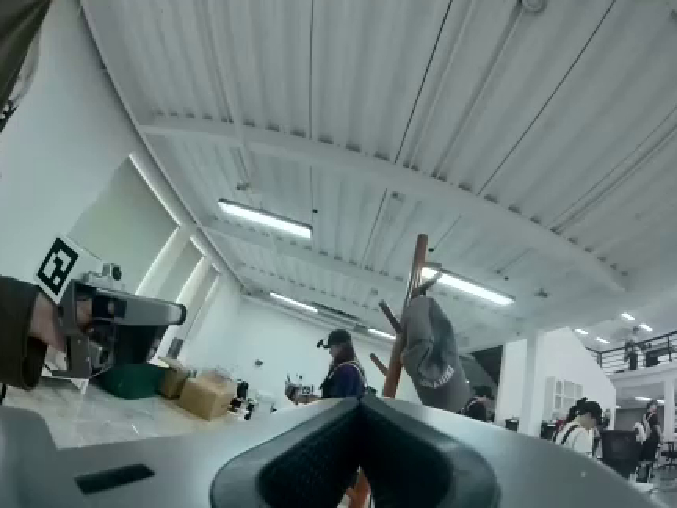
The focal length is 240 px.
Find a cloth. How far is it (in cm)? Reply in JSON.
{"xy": [430, 356], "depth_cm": 47.5}
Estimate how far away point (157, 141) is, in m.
1.96
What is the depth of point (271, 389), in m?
4.47
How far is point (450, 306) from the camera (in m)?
3.82
